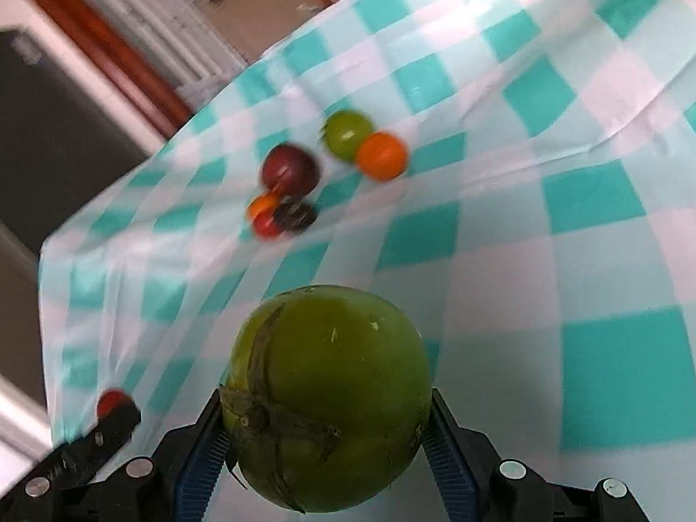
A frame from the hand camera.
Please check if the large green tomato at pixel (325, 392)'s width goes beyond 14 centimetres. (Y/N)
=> N
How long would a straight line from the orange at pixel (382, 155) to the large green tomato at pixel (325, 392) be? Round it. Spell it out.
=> twenty-five centimetres
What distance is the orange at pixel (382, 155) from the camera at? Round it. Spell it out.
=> twenty-nine centimetres
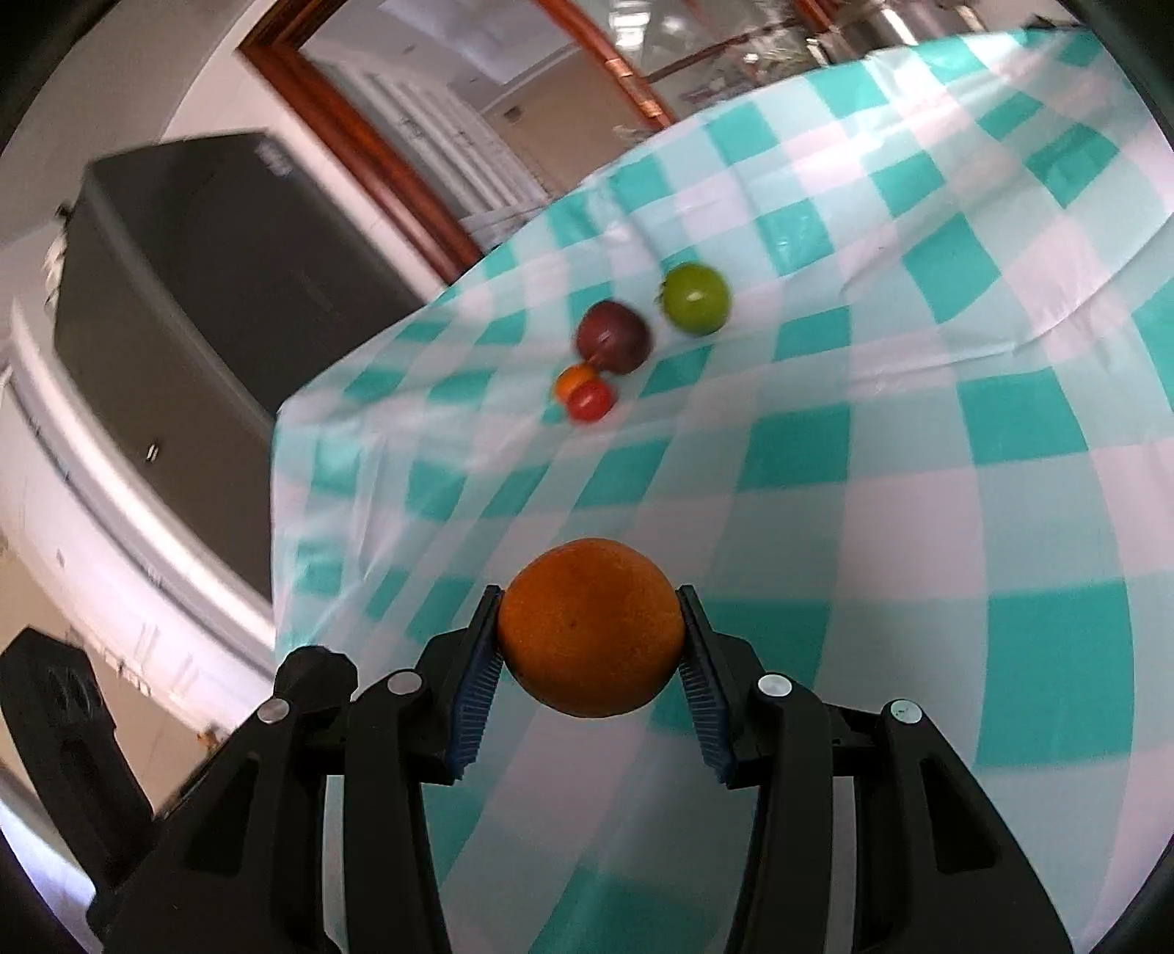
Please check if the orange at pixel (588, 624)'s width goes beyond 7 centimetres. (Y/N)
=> N
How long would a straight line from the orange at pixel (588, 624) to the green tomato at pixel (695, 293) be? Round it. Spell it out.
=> thirty centimetres
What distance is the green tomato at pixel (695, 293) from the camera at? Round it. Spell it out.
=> thirty-two centimetres
